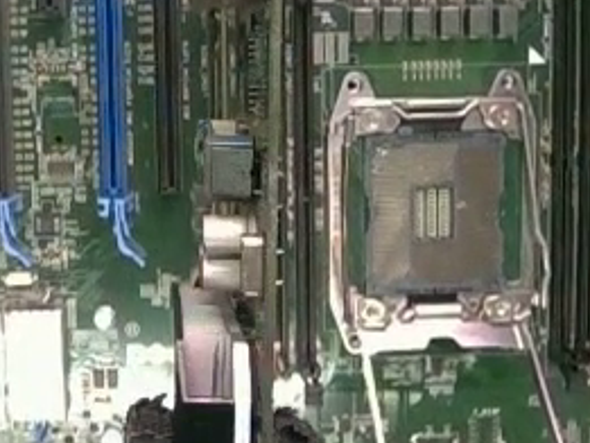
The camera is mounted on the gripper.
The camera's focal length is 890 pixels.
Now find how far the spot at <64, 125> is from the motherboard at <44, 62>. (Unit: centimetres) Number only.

2.4

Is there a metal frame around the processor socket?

Yes, there is.

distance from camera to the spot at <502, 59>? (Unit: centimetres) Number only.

33.2

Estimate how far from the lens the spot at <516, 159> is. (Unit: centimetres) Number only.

33.7

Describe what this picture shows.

A close view from above of a green circuit board with a metal-framed processor socket on the right, long slots, and blue plastic parts on the left.

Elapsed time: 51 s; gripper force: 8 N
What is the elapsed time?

51 s

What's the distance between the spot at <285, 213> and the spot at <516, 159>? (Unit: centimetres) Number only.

8.7

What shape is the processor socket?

It is roughly square.

